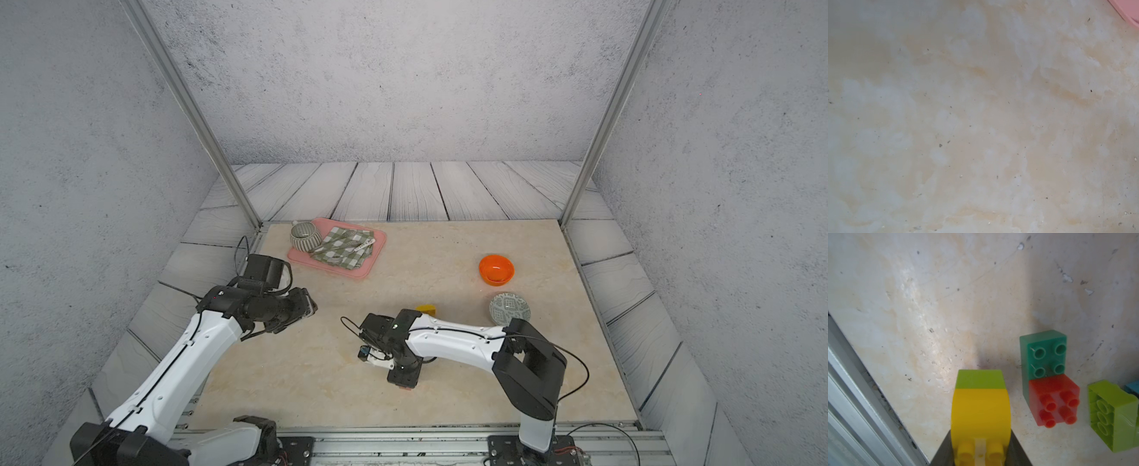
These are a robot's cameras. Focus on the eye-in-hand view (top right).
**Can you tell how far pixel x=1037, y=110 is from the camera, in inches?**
9.6 in.

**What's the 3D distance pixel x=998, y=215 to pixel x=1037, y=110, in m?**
0.109 m.

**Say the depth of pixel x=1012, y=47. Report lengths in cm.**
24.6 cm.

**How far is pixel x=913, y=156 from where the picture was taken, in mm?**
239 mm.

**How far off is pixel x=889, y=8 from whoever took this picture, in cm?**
24.4 cm.

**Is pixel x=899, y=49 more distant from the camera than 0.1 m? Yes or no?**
Yes.

